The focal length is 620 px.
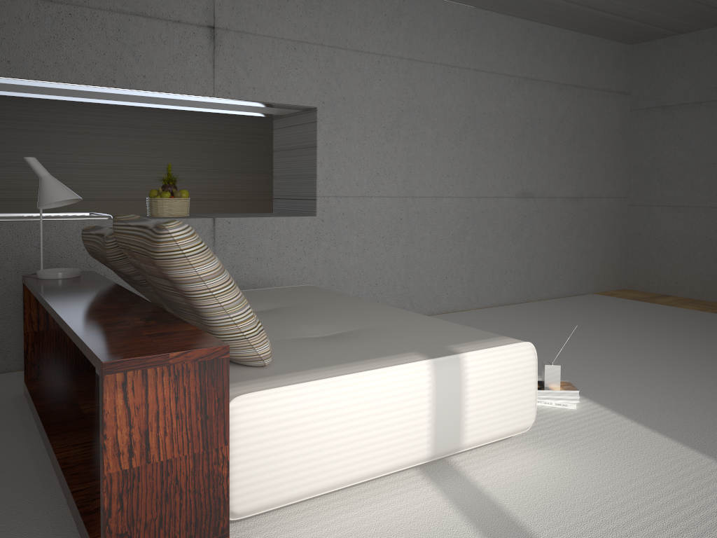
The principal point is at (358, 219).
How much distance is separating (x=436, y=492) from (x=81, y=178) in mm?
7067

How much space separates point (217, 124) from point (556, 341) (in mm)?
5983

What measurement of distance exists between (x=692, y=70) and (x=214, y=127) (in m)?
6.34

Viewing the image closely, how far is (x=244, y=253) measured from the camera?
508cm

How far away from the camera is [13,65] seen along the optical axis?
13.5ft

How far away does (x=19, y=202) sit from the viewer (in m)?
7.76

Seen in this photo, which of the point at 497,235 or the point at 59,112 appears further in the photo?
the point at 59,112

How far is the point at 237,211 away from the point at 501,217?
4311 mm

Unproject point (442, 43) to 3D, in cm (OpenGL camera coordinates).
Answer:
(83, 175, -616)

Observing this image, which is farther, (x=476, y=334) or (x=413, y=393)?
(x=476, y=334)

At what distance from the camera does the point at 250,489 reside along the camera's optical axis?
215 centimetres

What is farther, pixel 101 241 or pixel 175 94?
pixel 175 94

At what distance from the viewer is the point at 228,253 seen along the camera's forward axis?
500cm

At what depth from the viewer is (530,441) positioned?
3.06m

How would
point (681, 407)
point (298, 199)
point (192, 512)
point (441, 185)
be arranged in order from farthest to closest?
1. point (441, 185)
2. point (298, 199)
3. point (681, 407)
4. point (192, 512)

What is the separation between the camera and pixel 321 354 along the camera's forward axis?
8.87 ft

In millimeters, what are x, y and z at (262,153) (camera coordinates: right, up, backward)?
(-1489, 1026, -9573)

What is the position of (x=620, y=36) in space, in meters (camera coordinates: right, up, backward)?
(3.18, 2.22, -7.50)

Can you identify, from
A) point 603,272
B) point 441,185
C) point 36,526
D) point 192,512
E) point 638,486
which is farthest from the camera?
point 603,272

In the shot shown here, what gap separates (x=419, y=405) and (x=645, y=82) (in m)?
6.69

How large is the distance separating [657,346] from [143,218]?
13.8 ft

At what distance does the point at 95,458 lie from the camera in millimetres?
2650

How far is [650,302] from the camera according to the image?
277 inches
